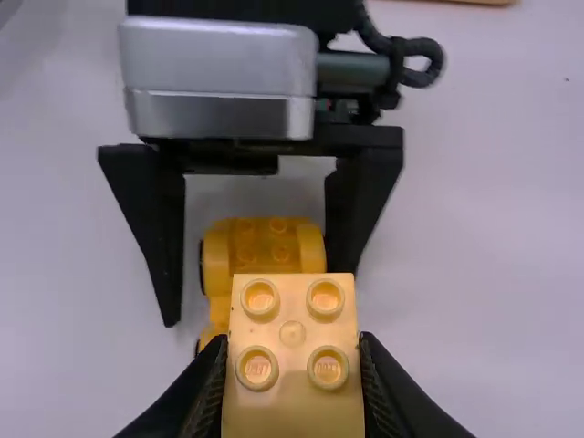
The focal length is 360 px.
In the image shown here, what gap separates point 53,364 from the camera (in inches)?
6.21

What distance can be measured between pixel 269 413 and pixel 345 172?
10.8 cm

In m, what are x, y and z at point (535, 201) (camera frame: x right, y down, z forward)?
(0.156, -0.014, 0.229)

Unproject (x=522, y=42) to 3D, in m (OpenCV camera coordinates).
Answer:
(0.218, -0.172, 0.337)

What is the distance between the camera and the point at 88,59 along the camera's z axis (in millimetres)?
277

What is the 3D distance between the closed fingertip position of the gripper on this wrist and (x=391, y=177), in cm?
8.1

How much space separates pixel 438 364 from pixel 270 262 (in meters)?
0.093

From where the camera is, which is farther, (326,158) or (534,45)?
(534,45)

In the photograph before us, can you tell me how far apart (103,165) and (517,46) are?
0.373m

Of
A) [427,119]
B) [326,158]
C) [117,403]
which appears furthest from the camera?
[427,119]

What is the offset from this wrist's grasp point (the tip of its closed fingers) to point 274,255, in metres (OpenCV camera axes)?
(-0.009, -0.020, 0.072)

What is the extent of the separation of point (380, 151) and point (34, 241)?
184mm

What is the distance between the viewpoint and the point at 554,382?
16.8 cm

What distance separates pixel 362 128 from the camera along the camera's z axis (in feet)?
0.455

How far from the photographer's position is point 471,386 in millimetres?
164

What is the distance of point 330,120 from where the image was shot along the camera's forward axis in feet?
0.455

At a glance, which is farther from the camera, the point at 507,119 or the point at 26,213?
the point at 507,119

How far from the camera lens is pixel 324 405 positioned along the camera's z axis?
0.080m

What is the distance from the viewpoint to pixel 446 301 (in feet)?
0.612

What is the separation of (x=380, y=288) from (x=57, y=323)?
0.522 ft

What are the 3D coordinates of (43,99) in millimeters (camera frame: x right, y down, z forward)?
(-176, -87, 249)

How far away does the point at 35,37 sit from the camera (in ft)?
0.943

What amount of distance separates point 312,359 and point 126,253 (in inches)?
5.65

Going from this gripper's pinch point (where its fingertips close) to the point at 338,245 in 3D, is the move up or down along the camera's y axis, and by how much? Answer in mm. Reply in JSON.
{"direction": "up", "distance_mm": 25}

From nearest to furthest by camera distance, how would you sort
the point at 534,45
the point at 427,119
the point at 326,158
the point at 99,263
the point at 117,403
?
the point at 117,403 → the point at 99,263 → the point at 326,158 → the point at 427,119 → the point at 534,45

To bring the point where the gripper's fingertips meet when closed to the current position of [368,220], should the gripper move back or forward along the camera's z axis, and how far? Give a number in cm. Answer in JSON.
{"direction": "forward", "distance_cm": 5.3}
